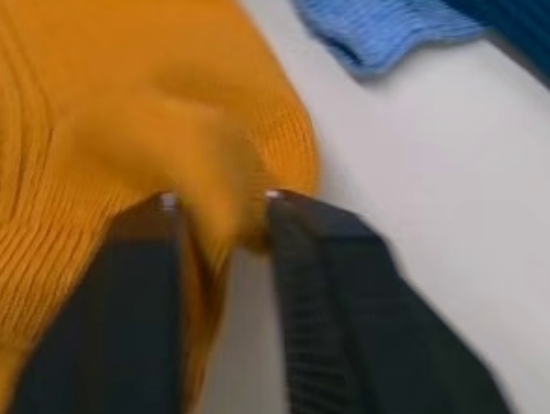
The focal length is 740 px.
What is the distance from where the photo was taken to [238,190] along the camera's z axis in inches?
3.78

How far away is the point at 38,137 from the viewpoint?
12.3 centimetres

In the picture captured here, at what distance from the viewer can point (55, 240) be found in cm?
11.0

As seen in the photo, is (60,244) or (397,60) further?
(397,60)

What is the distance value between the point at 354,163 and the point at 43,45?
2.48 inches

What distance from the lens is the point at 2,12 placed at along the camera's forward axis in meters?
0.137

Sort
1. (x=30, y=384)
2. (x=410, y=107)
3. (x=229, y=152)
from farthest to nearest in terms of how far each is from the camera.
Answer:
(x=410, y=107) → (x=229, y=152) → (x=30, y=384)

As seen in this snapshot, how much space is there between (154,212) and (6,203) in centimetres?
4.3

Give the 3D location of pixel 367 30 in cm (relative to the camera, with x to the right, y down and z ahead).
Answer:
(1.8, -3.5, 14.8)

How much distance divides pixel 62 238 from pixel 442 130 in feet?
0.250

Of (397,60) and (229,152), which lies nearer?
(229,152)

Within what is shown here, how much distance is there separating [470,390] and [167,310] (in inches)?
1.10

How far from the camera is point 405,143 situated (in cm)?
14.3

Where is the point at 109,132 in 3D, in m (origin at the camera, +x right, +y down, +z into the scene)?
(-0.027, -0.012, 0.117)

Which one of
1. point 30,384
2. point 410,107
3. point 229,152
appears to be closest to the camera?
point 30,384

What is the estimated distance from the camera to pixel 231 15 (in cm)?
13.9

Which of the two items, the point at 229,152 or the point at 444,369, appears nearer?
the point at 444,369

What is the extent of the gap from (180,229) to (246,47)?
6.0 centimetres

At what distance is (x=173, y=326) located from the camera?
6.8cm

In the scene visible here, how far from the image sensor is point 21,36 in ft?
0.441

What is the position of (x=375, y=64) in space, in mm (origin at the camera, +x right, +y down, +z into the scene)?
(19, -28, 145)

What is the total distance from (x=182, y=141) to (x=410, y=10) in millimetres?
70

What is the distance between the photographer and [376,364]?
6.8 centimetres
